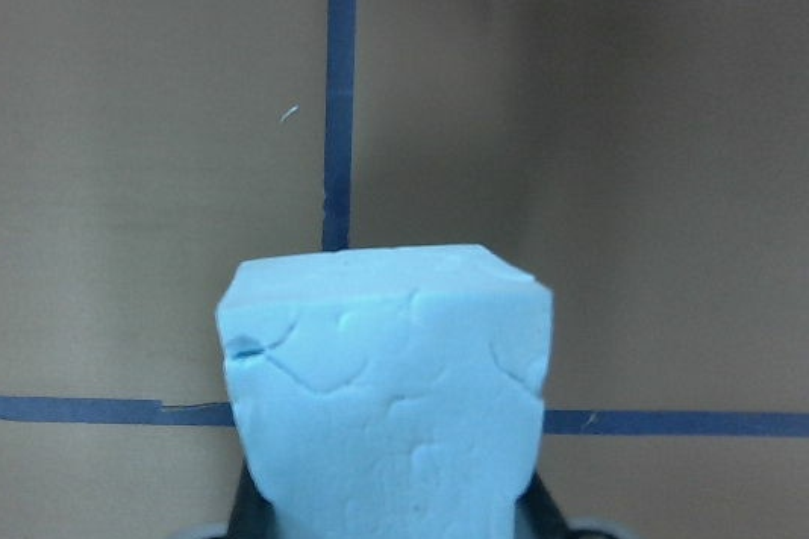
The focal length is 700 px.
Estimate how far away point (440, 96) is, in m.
0.260
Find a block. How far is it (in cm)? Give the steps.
Position in the image: (387, 367)
Endpoints: (235, 419), (541, 419)
Size in pixels = 541 − 235 = 306 px
True size ≈ 5.8 cm
Depth = focal length × true size ÷ size in pixels = 700 × 5.8 ÷ 306 = 13.3 cm
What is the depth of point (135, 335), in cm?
27.3
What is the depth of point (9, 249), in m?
0.268
